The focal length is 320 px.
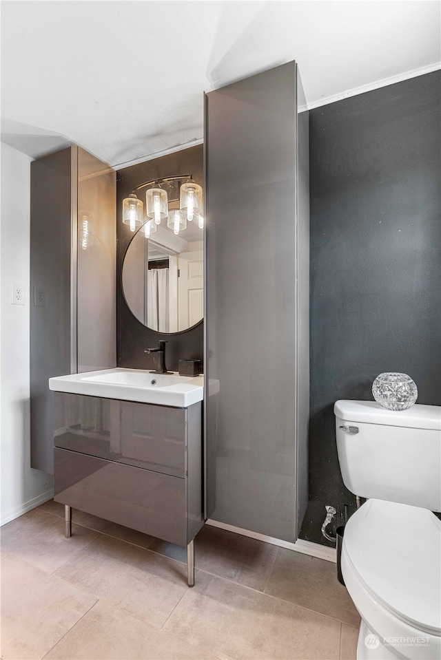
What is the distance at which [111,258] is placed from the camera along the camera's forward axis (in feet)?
6.93

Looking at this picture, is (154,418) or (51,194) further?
(51,194)

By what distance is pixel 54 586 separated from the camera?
4.57ft

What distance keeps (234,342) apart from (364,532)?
0.81 m

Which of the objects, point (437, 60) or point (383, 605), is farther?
point (437, 60)

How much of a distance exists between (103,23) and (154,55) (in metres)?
0.21

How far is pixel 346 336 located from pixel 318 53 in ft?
3.95

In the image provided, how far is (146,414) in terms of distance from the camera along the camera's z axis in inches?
54.9

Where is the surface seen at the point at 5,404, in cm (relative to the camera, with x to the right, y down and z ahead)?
(-128, 44, 187)

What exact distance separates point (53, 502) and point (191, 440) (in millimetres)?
1389

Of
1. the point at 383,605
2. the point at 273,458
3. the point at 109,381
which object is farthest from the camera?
the point at 109,381

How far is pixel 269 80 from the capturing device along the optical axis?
53.0 inches

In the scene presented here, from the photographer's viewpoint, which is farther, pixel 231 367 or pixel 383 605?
pixel 231 367

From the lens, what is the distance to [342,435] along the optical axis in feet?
4.29

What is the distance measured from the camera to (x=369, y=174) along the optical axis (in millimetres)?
1449

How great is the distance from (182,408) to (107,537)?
100 centimetres

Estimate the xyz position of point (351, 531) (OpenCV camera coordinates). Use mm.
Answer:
(439, 679, 1060)

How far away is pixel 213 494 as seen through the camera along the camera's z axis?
142 cm

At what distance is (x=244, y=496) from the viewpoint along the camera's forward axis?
136 cm

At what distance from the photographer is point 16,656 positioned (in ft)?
3.59

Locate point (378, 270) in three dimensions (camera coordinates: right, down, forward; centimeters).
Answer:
(71, -27, 142)

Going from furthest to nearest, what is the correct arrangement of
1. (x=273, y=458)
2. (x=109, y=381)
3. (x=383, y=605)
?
1. (x=109, y=381)
2. (x=273, y=458)
3. (x=383, y=605)

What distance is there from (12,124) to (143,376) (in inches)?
61.4
